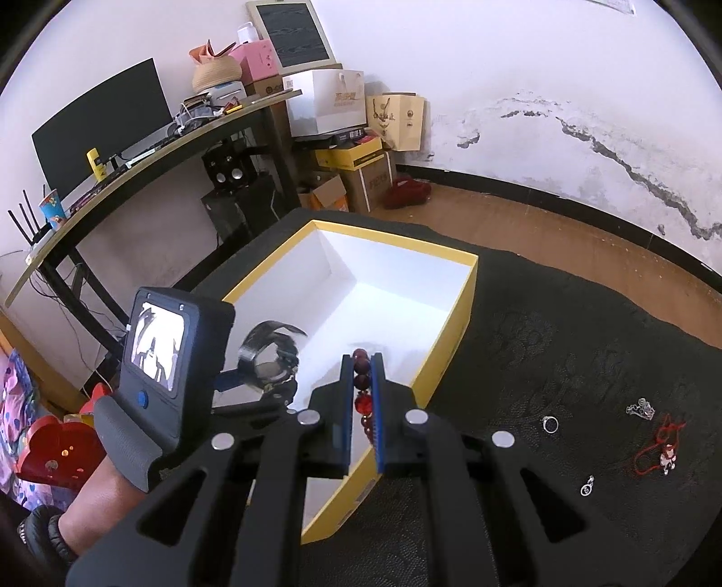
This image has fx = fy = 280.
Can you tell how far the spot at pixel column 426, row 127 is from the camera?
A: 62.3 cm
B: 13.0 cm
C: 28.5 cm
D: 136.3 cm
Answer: D
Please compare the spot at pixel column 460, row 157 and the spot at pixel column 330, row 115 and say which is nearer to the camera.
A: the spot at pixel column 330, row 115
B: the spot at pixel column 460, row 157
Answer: A
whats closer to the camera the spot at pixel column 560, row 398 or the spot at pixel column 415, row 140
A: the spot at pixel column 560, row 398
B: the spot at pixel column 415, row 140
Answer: A
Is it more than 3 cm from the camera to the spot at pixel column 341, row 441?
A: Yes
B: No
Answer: A
